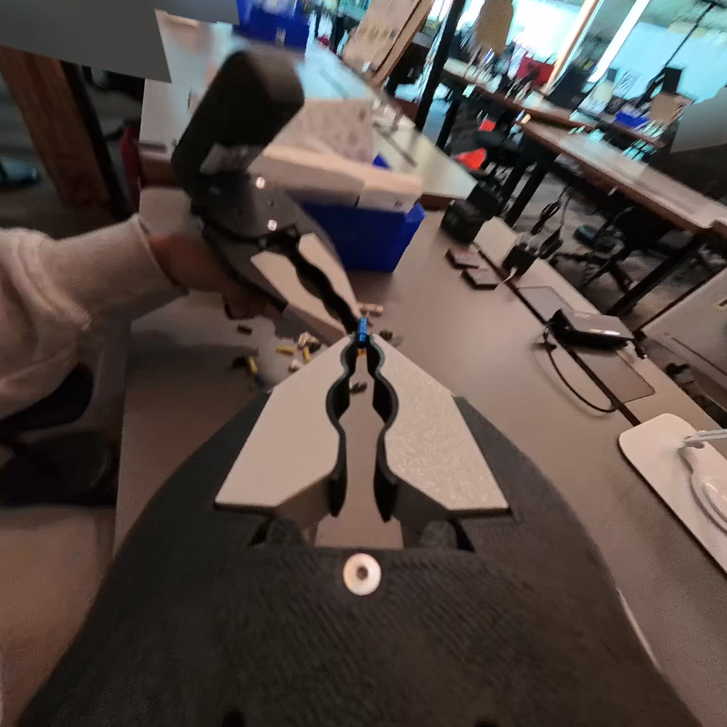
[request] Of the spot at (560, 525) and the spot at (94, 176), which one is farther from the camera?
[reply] Between the spot at (560, 525) and the spot at (94, 176), the one that lies farther from the camera is the spot at (94, 176).
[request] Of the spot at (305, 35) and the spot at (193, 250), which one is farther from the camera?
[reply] Between the spot at (305, 35) and the spot at (193, 250), the one that lies farther from the camera is the spot at (305, 35).
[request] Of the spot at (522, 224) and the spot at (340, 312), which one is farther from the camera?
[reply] Between the spot at (522, 224) and the spot at (340, 312), the one that lies farther from the camera is the spot at (522, 224).
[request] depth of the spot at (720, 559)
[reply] In this image, the depth of the spot at (720, 559) is roughly 318 mm.
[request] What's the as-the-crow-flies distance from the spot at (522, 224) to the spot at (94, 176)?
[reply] A string stretched from the spot at (522, 224) to the spot at (94, 176) would measure 3066 mm.
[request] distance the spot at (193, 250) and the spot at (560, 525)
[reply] The distance separating the spot at (193, 250) and the spot at (560, 525) is roughly 281 mm.
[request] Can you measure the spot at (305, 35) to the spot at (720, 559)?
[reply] Straight-line distance, the spot at (305, 35) to the spot at (720, 559): 2075 mm.
